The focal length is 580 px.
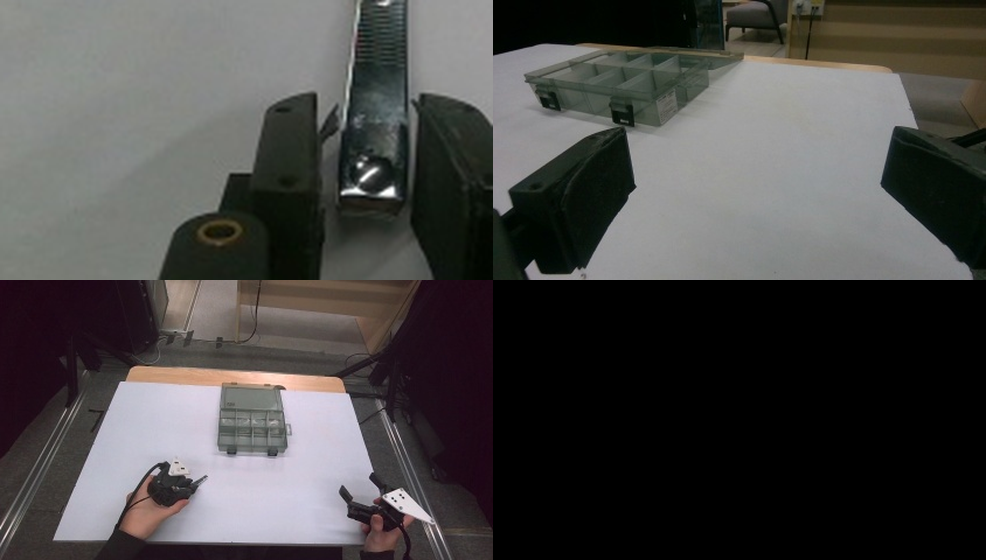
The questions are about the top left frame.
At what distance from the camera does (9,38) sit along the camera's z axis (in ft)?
0.407

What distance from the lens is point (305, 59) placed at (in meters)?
0.118

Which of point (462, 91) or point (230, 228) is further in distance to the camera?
point (462, 91)

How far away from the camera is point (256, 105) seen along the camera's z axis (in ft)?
0.381

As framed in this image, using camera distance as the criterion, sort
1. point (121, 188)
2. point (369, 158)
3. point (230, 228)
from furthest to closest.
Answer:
1. point (121, 188)
2. point (369, 158)
3. point (230, 228)

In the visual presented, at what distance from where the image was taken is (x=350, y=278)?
0.105 m

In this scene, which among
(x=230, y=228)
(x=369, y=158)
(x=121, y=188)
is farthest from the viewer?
(x=121, y=188)

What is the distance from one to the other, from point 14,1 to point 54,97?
0.024m

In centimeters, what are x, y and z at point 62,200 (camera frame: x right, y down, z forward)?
(-3.4, 1.2, 11.4)

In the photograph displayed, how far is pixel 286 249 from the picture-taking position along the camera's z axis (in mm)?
75

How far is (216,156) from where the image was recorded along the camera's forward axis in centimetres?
11.4

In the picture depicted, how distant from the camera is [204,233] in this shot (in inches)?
2.79

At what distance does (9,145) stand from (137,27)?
0.112 feet

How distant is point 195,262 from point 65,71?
6.9 cm

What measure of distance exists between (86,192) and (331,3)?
0.063m

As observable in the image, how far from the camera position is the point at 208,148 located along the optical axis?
11.4 centimetres

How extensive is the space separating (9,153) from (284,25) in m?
0.060

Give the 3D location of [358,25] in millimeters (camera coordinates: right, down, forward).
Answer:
(22, -22, 109)

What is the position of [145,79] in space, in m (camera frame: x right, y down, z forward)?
(-0.020, -0.012, 0.119)

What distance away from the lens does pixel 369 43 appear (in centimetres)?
10.0

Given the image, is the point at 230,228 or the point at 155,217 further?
the point at 155,217

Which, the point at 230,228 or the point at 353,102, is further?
the point at 353,102

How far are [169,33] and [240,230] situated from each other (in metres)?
0.062
